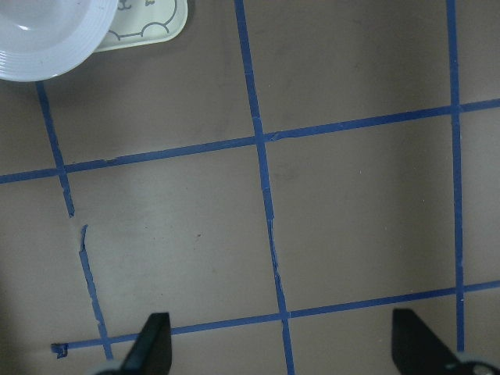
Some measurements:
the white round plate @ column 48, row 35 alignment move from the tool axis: Left by 9.6 inches; up by 8.2 inches.
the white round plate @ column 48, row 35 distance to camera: 16.1 inches.
